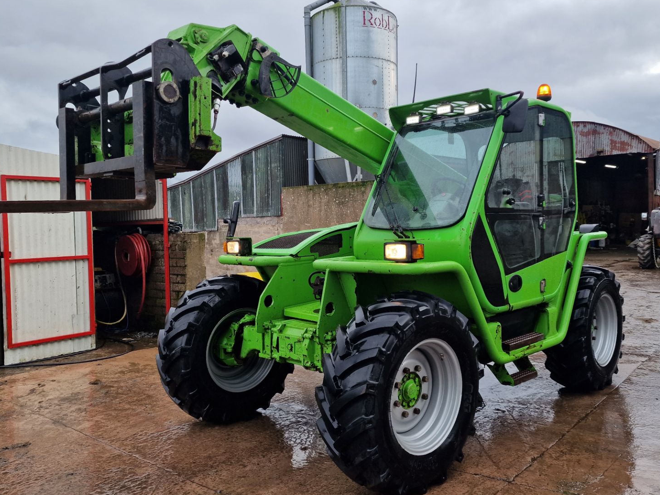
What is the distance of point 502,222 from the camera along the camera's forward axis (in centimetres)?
407

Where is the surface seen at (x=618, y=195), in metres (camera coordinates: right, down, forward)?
(14.33, -2.59, 28.93)

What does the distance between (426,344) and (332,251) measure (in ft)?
4.74

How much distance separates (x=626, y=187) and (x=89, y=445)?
29.6 metres

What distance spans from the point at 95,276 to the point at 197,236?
1.69 m

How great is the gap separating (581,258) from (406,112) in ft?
6.39

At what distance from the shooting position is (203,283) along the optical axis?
4.59 m

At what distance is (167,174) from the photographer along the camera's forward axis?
3448mm

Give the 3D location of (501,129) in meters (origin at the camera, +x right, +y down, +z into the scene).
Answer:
(1.20, -0.83, 4.07)

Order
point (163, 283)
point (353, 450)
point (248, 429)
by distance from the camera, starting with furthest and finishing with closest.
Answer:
point (163, 283) → point (248, 429) → point (353, 450)

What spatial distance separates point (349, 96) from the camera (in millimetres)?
12563

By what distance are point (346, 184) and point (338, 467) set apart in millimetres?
6717

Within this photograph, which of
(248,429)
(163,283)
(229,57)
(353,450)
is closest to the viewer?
(353,450)

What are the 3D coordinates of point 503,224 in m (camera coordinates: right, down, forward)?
(1.21, -0.16, 4.08)

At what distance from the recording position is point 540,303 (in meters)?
4.55

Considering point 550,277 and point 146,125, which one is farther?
point 550,277

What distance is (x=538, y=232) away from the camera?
4.47 m

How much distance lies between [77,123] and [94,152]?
0.20m

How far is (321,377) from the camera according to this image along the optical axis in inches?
244

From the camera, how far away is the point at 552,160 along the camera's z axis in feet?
15.4

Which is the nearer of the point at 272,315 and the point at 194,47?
the point at 194,47

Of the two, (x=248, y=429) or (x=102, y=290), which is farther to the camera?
(x=102, y=290)

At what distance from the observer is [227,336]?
4.49 meters
